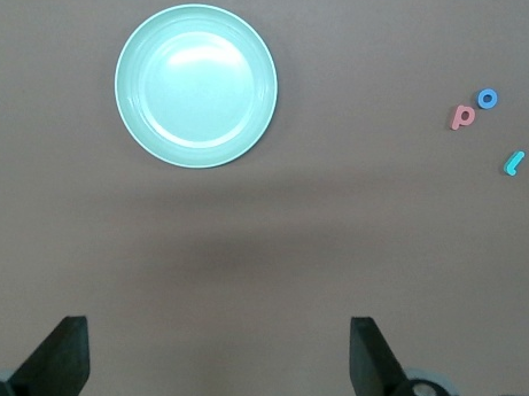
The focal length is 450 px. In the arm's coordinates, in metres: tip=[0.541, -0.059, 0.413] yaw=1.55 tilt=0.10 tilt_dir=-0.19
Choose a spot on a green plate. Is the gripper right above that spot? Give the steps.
Green plate: at (194, 78)
Going straight down, the gripper lands at: (245, 148)
Gap right in the picture ≈ -0.063 m
Gap up in the picture ≈ 0.086 m
Picture right, in the arm's axes = (cos(yaw), sin(yaw)) = (cos(1.55), sin(1.55)) = (0.021, 1.000)
Picture up, in the arm's axes = (-sin(yaw), cos(yaw)) = (-1.000, 0.021)
Move = gap right * picture right + gap up * picture up = -0.063 * (0.021, 1.000) + 0.086 * (-1.000, 0.021) = (-0.087, -0.061) m
Goal = tip + move = (0.541, -0.059) + (-0.087, -0.061) = (0.454, -0.120) m
Length of the move = sqrt((-0.087)^2 + (-0.061)^2) = 0.106 m
Lined up (within 0.02 m)? 0.106 >= 0.02, so no
